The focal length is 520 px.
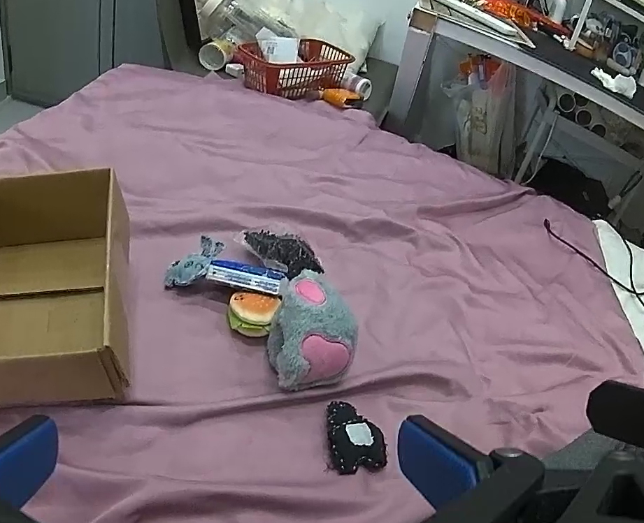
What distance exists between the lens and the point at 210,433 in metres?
0.394

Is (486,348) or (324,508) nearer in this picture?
(324,508)

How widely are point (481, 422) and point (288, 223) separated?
31.3 cm

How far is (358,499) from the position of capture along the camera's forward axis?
0.384 metres

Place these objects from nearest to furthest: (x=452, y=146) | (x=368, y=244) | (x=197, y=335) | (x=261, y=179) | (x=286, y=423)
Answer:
(x=286, y=423) < (x=197, y=335) < (x=368, y=244) < (x=261, y=179) < (x=452, y=146)

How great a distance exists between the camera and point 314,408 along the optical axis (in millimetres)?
435

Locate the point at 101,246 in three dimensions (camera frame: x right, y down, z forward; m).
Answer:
(-0.222, -0.017, 0.494)

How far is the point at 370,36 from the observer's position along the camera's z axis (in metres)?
1.181

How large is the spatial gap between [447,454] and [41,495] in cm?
34.3

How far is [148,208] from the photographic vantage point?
584mm

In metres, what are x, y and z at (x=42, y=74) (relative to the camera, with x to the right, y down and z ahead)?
(-0.954, -0.685, 1.561)

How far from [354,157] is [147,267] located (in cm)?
37.3

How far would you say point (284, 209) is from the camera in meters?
0.614

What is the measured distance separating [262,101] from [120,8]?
861mm

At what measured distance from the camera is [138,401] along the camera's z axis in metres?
0.404

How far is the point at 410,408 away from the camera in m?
0.462

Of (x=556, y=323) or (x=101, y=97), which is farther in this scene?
(x=101, y=97)

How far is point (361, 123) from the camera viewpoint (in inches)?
34.03

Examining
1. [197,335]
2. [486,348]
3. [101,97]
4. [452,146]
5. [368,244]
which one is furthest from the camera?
[452,146]

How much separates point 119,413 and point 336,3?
3.769ft

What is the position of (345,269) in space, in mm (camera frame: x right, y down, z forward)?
(26, 8, 577)

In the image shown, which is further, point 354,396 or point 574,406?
point 574,406

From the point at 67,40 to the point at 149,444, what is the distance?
1558mm
